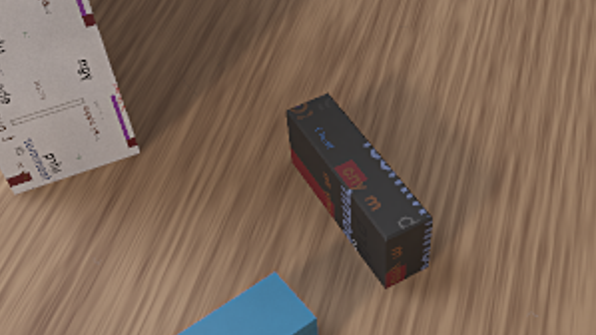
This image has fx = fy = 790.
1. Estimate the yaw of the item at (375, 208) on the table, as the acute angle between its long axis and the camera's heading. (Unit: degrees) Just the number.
23
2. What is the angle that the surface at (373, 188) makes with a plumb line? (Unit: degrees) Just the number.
90
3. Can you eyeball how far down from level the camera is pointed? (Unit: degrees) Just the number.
48
